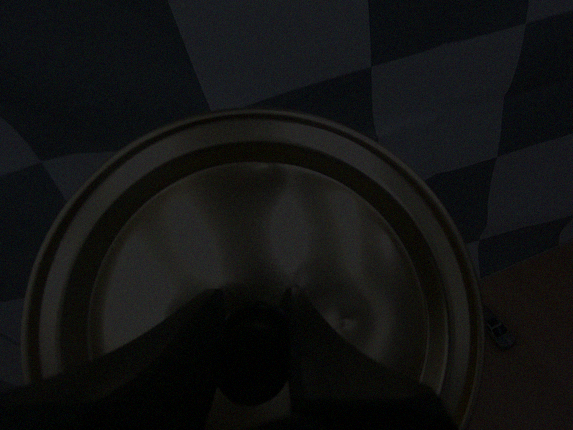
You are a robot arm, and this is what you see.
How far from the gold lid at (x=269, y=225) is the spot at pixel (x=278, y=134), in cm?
roughly 3.8 centimeters
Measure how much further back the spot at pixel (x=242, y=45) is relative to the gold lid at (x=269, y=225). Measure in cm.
Looks like 14.8 centimeters.
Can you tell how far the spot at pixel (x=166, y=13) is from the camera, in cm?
It's roughly 27.0 centimeters from the lens.
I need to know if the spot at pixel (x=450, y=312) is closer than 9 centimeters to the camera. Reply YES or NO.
NO
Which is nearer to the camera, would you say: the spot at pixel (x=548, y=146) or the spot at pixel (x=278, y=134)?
The spot at pixel (x=278, y=134) is nearer the lens.
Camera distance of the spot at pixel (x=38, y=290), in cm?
Close to 13.5 centimeters.
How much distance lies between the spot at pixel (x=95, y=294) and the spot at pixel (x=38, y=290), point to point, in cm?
roughly 2.0 centimeters
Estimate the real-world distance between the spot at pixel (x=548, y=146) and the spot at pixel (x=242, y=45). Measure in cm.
Just about 40.5 centimeters.
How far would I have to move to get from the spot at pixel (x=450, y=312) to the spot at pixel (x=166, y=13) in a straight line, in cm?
Roughly 28.6 centimeters in a straight line.
